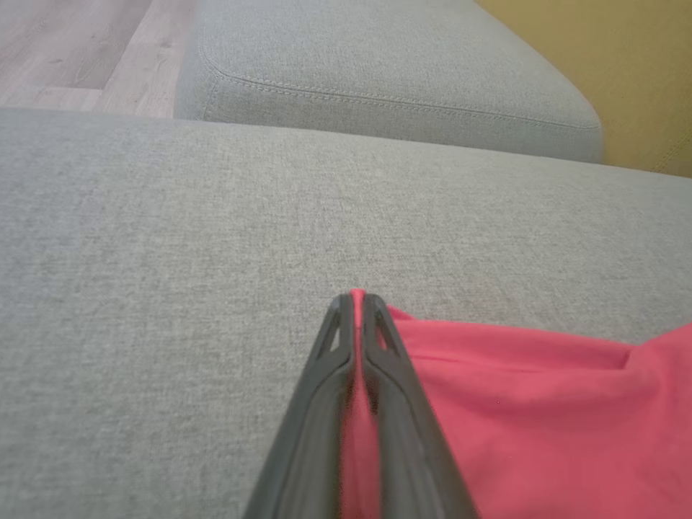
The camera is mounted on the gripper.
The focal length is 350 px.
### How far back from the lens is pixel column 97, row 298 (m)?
0.116 meters

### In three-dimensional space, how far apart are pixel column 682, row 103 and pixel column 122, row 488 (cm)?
66.0 centimeters

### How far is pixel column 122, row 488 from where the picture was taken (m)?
0.082 meters

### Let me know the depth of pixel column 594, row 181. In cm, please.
24.7 centimeters

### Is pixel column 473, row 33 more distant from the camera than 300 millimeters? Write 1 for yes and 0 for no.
1

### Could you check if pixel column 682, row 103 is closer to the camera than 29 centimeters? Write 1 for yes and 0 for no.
0

